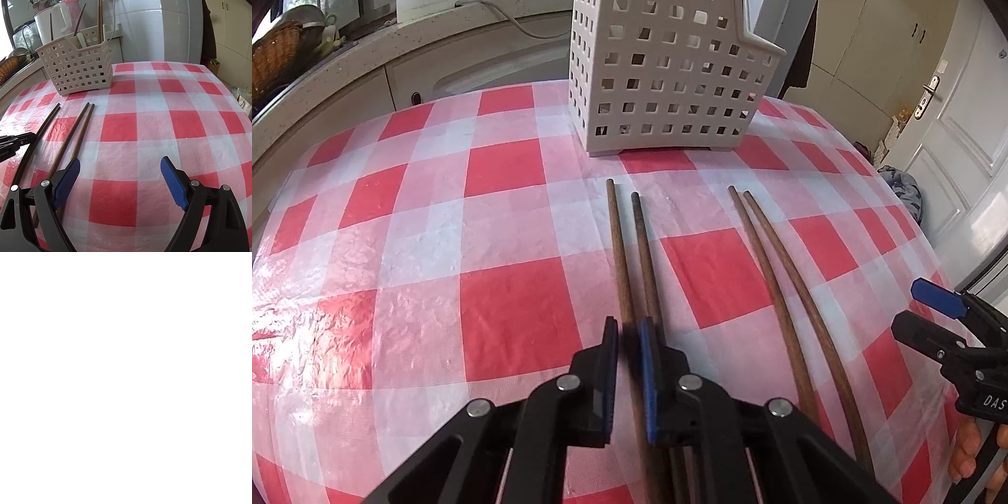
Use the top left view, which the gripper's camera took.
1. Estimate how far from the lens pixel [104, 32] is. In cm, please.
Pixel [104, 32] is at a depth of 20.6 cm.
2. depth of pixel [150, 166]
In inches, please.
The camera sees pixel [150, 166] at a depth of 5.7 in.
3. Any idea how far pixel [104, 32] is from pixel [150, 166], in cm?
Straight-line distance, pixel [104, 32] to pixel [150, 166]: 28.1 cm.
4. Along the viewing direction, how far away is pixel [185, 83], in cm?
The camera sees pixel [185, 83] at a depth of 25.6 cm.
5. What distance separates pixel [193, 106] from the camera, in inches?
Seen from the camera, pixel [193, 106] lies at a depth of 8.0 in.
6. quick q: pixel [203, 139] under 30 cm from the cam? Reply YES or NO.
YES.
